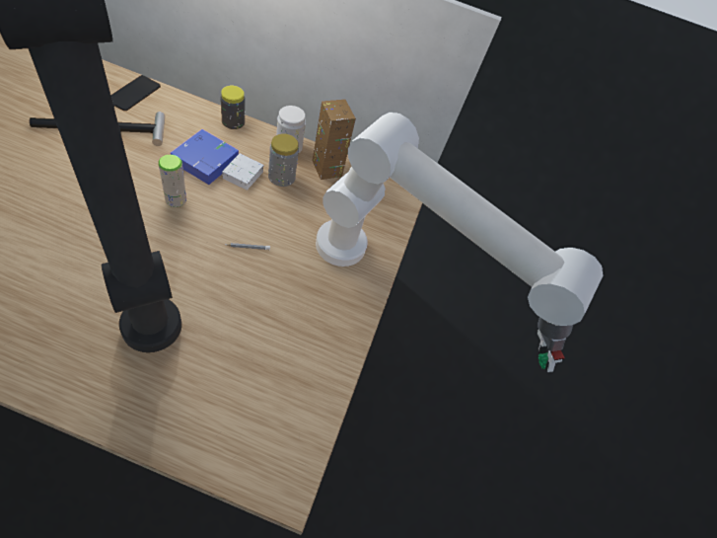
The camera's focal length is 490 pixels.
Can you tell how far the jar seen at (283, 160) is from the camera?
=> Around 1.26 m.
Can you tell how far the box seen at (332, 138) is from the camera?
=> Around 1.27 m.
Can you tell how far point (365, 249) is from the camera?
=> Around 1.24 m.
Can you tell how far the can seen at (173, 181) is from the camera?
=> Around 1.15 m.
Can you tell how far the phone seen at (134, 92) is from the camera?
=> Around 1.43 m.
